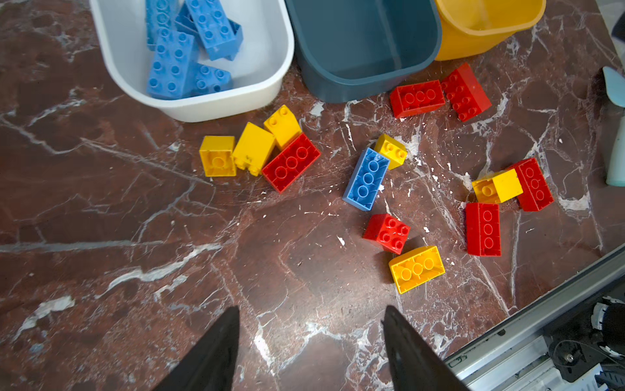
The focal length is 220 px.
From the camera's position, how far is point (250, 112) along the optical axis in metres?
0.264

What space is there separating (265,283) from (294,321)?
0.171ft

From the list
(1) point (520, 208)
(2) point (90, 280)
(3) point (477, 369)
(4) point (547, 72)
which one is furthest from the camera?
(4) point (547, 72)

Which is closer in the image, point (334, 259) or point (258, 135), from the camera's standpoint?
point (258, 135)

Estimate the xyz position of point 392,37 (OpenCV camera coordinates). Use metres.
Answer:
(0.113, -0.202, 0.300)

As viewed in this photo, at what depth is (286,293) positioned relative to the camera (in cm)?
25.1

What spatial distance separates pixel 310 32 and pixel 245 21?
0.080 metres

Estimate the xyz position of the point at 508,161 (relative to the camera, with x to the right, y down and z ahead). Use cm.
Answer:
(29.4, -4.6, 32.4)

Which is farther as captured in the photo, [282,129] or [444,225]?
[444,225]

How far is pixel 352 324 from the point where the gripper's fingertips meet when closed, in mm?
197

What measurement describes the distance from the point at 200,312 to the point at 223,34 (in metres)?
0.271

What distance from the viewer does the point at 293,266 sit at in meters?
0.256

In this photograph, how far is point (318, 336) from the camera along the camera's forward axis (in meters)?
0.253

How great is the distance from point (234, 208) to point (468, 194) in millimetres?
315

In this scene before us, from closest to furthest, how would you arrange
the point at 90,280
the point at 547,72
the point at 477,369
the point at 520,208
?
the point at 90,280
the point at 477,369
the point at 520,208
the point at 547,72

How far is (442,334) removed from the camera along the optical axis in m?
0.279

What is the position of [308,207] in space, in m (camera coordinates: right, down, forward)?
(-0.003, 0.014, 0.266)

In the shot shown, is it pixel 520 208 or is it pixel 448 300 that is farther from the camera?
pixel 520 208

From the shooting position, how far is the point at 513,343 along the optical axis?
0.295 meters

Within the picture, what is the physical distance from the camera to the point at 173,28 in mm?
248

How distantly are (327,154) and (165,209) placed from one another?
0.194 m

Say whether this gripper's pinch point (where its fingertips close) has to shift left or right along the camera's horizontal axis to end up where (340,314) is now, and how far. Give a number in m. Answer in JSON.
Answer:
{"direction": "right", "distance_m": 0.036}

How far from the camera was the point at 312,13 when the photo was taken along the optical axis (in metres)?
0.286

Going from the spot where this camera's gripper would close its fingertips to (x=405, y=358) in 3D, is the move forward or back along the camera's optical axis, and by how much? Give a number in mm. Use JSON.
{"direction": "back", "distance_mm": 21}

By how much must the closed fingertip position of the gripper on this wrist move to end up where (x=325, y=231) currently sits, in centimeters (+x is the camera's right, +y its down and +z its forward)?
(1.8, -0.8, 17.2)

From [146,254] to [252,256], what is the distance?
10.9 cm

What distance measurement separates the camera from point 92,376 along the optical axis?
0.698 ft
